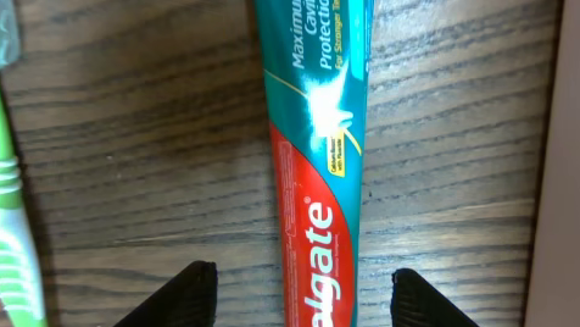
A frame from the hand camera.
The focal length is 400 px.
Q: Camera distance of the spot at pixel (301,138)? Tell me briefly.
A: I'd say 3.8 inches.
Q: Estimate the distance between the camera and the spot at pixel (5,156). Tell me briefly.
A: 4.6 inches.
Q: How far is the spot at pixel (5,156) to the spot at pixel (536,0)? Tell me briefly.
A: That's roughly 6.2 inches.
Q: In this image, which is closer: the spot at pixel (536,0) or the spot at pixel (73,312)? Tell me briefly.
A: The spot at pixel (536,0) sits closer.
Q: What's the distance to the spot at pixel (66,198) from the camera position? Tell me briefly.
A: Depth: 5.0 inches.
